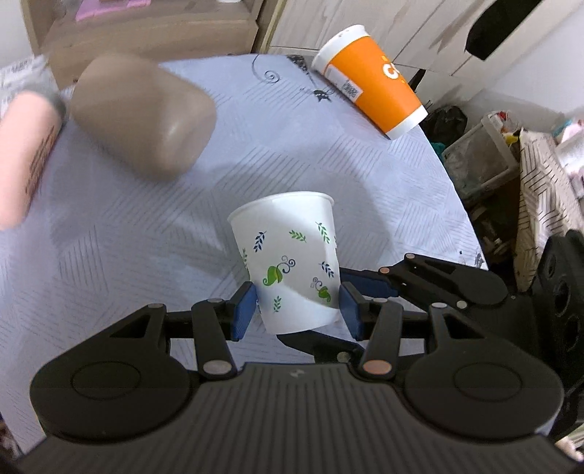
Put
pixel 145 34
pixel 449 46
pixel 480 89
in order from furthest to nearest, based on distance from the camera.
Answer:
pixel 480 89, pixel 449 46, pixel 145 34

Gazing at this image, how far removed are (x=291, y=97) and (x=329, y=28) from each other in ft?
1.18

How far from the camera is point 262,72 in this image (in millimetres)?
275

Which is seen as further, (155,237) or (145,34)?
(145,34)

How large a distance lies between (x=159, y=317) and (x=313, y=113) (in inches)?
10.23

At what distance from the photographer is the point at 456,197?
332mm

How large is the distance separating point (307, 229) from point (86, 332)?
17.4 centimetres

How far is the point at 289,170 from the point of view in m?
0.24

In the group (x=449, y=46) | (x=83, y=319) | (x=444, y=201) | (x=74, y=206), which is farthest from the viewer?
(x=449, y=46)

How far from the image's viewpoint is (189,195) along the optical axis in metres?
0.20

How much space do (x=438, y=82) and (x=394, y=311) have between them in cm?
107.3

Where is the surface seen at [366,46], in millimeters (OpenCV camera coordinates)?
(80, -202, 249)

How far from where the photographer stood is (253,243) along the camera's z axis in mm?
151

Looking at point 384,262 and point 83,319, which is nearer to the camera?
point 83,319

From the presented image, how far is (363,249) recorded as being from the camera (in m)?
0.25

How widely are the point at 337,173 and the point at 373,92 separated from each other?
105mm

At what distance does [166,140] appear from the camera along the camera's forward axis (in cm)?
15.0

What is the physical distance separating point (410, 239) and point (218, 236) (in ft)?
0.64

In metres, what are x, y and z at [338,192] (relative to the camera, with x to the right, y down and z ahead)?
(0.041, -0.032, 0.257)

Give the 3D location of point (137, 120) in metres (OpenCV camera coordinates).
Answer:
(-0.100, -0.067, 0.142)

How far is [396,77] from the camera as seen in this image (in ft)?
0.85

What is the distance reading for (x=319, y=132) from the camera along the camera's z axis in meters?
0.27

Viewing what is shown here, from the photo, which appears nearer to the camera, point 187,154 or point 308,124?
point 187,154
